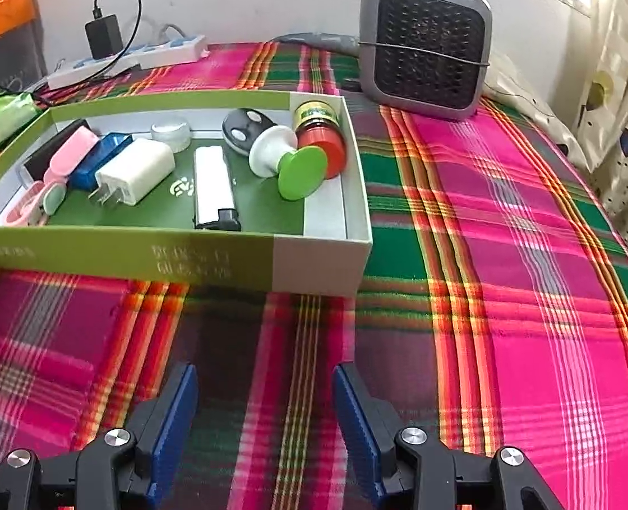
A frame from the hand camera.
Distance (the grey heater at 426,47, the white lighter-like stick at 213,188) = 21.9 centimeters.
Euclidean the green cardboard box at 107,252–the white charger plug at 135,176 = 6.0 centimeters.
point-to-point distance the point at 253,315–the red-lidded jar at 320,131 = 11.4 centimeters.
excess range of the point at 469,127 relative to the white charger plug at 135,176 = 12.7 centimeters.
range to the white lighter-like stick at 213,188 = 17.7 centimeters.
the red-lidded jar at 320,131 observed depth = 19.4 centimeters.
